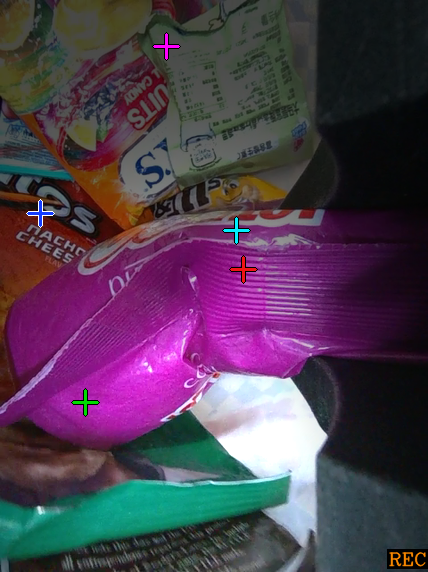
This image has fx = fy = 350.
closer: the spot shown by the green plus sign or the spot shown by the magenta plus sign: the spot shown by the green plus sign
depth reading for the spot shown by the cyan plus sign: 8 cm
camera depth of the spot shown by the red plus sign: 8 cm
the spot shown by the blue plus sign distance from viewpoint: 20 cm
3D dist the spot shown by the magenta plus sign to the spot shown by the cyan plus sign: 15 cm
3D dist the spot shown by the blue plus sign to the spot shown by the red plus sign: 16 cm
